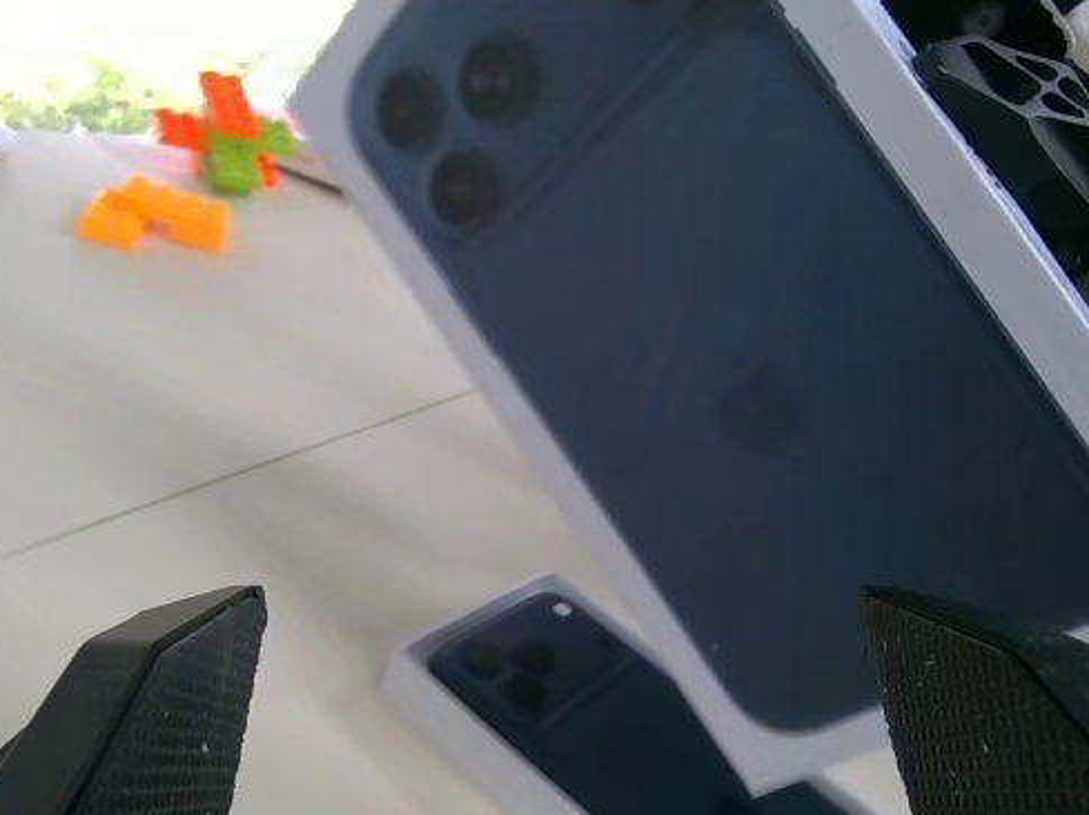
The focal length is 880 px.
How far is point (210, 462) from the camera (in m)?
0.364
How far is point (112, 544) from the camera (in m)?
0.307
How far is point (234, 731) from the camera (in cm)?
9.5
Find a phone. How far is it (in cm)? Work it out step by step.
Pixel: (791, 406)
Edge pixels: (560, 446), (910, 200)
Span in the image = √((910 − 560)² + (446 − 200)²) = 428 px
Real span ≈ 7.4 cm
Distance from the camera = focal length × real span / span in the image = 880 × 7.4 / 428 = 15.2 cm
